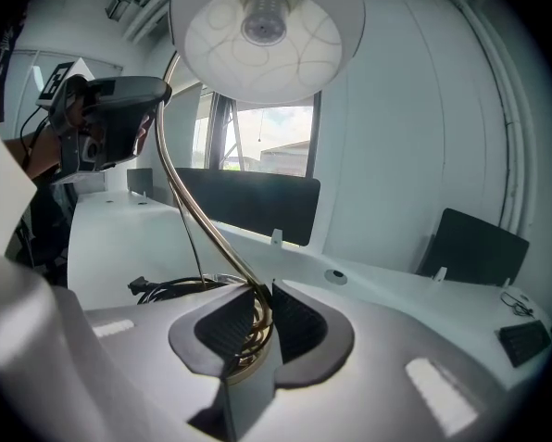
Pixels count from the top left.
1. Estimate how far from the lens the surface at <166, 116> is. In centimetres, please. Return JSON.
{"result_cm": 85.6}
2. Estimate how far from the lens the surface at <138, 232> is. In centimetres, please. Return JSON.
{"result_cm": 39.7}
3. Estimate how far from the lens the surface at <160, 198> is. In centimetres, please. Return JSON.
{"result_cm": 102.8}
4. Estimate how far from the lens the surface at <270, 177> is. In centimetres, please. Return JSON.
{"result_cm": 46.8}
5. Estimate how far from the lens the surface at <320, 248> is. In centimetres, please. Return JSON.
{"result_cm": 53.7}
